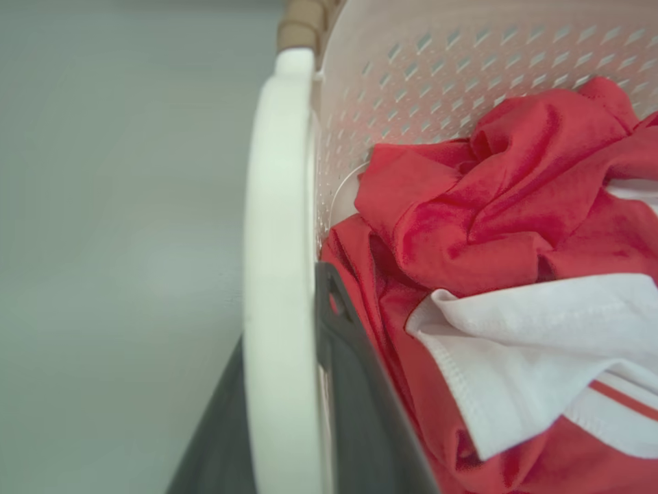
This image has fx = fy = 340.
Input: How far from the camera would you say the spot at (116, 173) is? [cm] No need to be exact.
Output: Around 34 cm.
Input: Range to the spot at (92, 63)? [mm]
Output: Around 352 mm.
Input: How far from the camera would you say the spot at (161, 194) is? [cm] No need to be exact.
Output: Around 35 cm.
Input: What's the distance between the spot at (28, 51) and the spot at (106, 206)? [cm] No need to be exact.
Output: Around 20 cm.
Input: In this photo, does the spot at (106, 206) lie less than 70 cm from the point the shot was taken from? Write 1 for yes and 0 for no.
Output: 1
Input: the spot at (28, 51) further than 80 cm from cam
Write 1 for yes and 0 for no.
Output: 0
